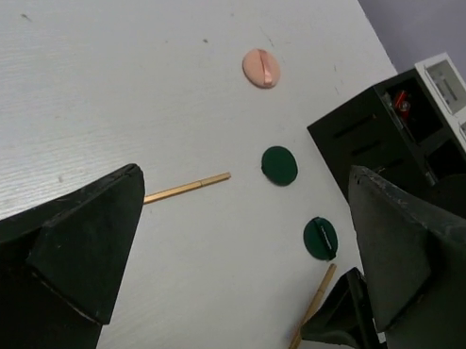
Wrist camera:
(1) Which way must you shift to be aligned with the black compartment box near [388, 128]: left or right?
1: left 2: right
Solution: 2
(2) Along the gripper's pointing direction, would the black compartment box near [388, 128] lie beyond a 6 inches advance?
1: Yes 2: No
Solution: 1
